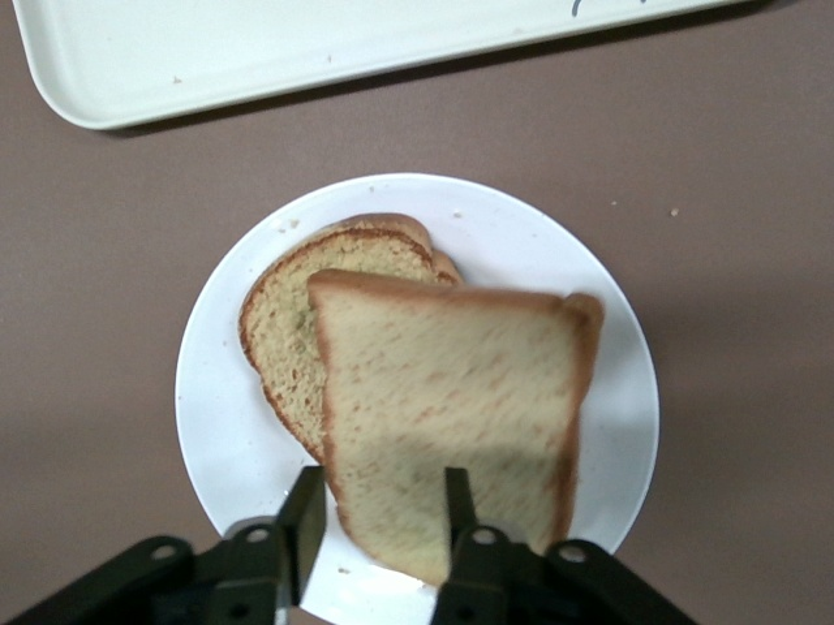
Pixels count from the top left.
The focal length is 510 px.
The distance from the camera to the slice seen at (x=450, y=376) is 18.5 cm.
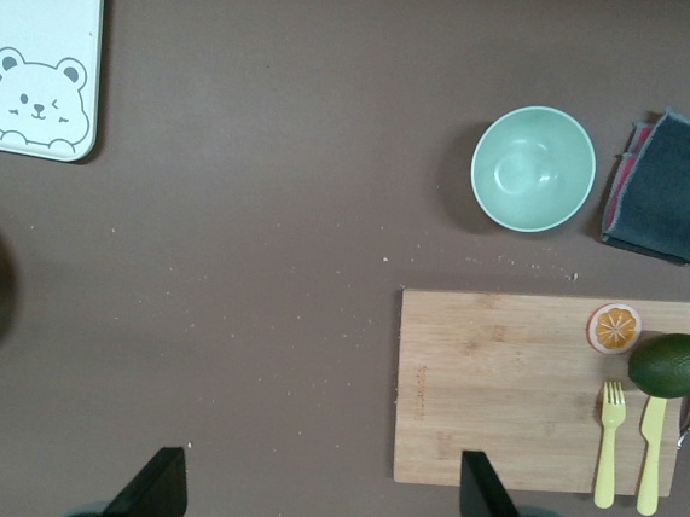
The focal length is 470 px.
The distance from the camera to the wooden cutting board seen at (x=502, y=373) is 53.4 cm.
